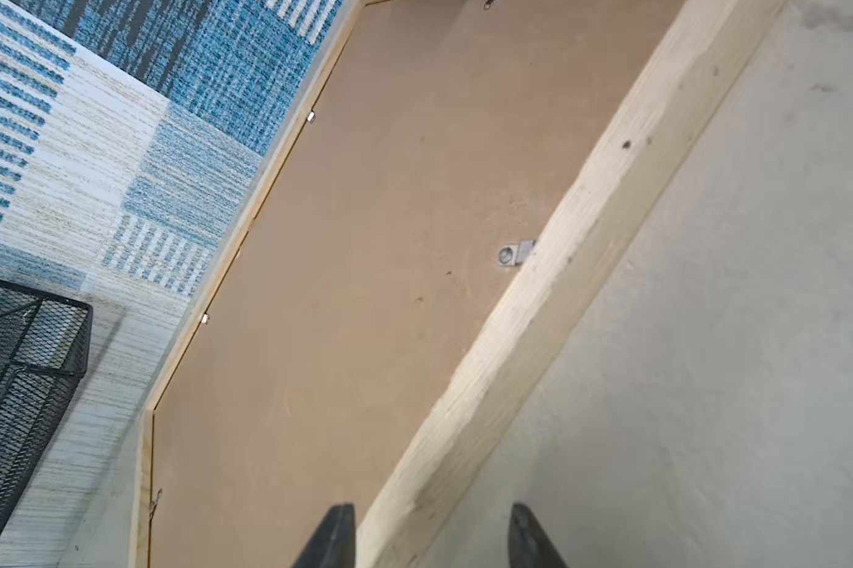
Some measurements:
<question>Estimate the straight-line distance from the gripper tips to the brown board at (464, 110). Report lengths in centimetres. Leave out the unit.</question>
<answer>17.3</answer>
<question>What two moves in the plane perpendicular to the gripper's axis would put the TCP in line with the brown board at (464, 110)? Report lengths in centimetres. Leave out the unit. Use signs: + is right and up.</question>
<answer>[2.1, 7.1]</answer>
